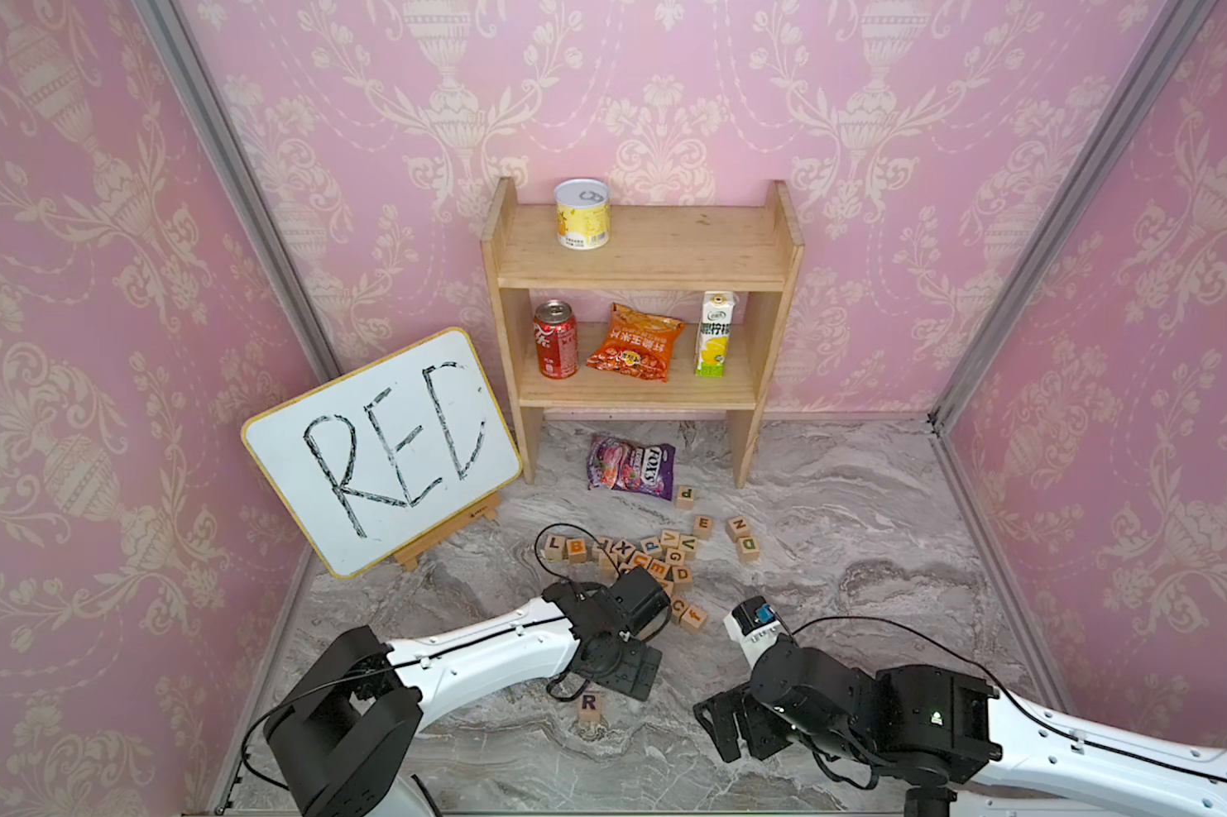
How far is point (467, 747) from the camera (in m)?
0.84
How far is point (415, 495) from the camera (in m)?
0.97
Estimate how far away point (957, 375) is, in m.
1.18
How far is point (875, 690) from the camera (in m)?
0.52
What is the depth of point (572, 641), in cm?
57.7
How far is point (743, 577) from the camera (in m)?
1.01
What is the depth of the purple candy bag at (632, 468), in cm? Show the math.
True span ≈ 16.4 cm
Opposite edges: (589, 462), (676, 473)
Apparent span = √((676 - 589)² + (473 - 462)²) = 88 px
Focal length ≈ 610 px
Depth = focal length · true span / apparent span = 610 · 16.4 / 88 = 113.7 cm
